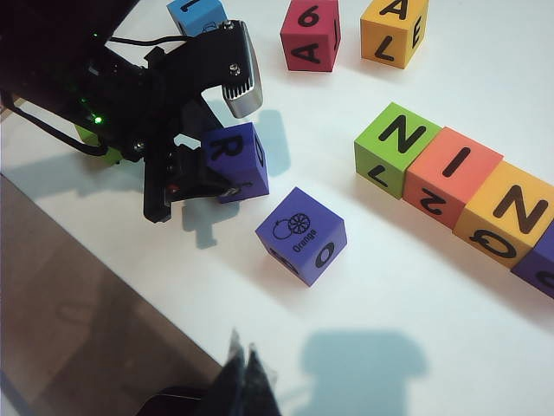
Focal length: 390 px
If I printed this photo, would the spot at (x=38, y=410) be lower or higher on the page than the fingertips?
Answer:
Lower.
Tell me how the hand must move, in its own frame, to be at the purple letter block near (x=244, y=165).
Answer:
Left: 2.9 cm, down: 6.8 cm, forward: 24.9 cm.
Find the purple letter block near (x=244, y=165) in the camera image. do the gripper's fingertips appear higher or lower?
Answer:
Lower.
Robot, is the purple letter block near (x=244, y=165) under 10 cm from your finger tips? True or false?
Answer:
False.
